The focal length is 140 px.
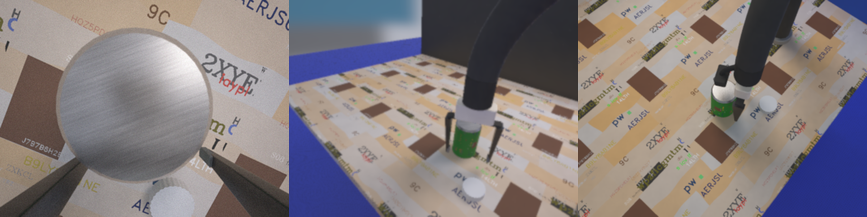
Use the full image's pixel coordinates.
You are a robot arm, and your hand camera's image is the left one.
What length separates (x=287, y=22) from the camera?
167 mm

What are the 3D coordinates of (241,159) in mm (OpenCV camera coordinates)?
(131, 69, 185)

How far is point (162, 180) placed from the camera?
0.587 feet

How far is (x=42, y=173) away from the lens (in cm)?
17.5

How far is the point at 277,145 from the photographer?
0.605ft

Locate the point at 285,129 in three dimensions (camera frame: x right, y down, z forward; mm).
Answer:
(189, 29, 182)

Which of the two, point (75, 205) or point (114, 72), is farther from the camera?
point (75, 205)

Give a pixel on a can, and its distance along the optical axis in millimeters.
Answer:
(134, 105), 60 millimeters

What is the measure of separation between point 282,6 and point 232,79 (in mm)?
103

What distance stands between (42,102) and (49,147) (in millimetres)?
58

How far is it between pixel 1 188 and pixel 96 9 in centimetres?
25.2

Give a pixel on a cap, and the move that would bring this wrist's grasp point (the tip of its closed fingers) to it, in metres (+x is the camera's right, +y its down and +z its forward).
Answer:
[170, 199], offset (0.026, 0.067, 0.024)

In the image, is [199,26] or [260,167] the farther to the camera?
[260,167]

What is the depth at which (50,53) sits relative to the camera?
15.9cm

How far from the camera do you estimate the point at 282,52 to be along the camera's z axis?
17.0 cm

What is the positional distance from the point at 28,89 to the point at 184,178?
227mm

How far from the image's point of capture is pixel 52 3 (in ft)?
0.503

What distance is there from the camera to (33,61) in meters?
0.160
